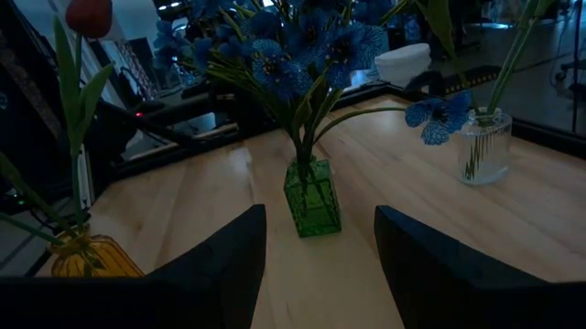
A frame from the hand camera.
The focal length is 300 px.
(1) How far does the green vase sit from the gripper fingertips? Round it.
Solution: 8 inches
